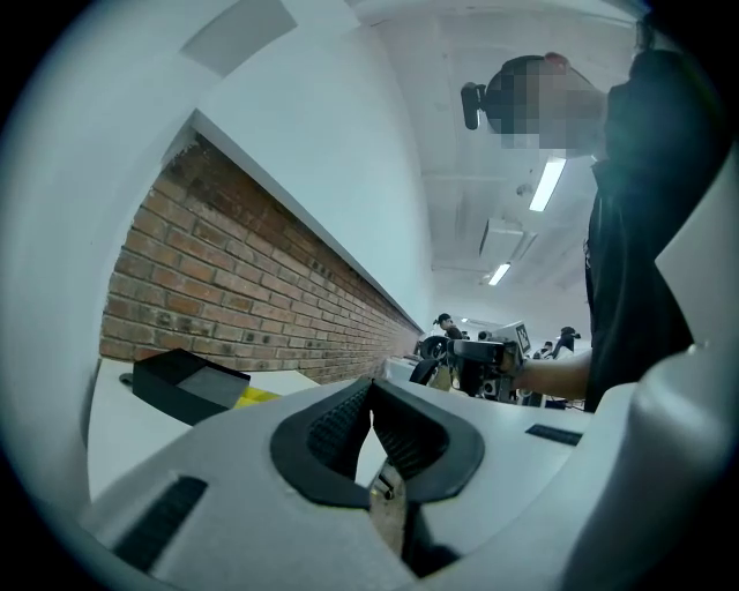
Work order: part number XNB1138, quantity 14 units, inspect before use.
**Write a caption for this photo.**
A gripper's-eye view of a bright workroom with a brick wall and people at work.

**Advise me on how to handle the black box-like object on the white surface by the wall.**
Grip it gently by its sides and keep it level as you lift it, since its contents can't be seen.

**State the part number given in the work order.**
The part number is XNB1138.

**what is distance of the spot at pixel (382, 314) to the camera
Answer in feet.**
6.3 feet

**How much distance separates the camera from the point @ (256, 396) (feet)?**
1.4 feet

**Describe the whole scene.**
A fisheye view shows a white-walled room with a band of exposed brick, with dark gripper jaws in the foreground. A person in dark clothing with a blurred face stands on the right beside a handheld device, and a black box-like object sits on a white surface on the left. More people are visible in the background under bright ceiling lights.

